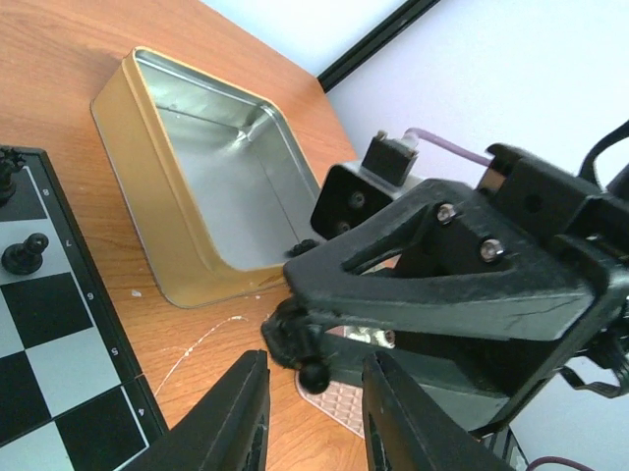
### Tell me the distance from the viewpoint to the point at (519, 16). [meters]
About 0.663 meters.

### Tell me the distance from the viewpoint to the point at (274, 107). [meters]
About 0.403 meters.

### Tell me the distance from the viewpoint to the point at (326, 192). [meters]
About 0.196 meters.

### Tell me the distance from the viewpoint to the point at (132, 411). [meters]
About 0.188 meters.

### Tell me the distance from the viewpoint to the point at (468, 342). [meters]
About 0.136 meters.

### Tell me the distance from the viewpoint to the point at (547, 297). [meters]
About 0.101 meters.

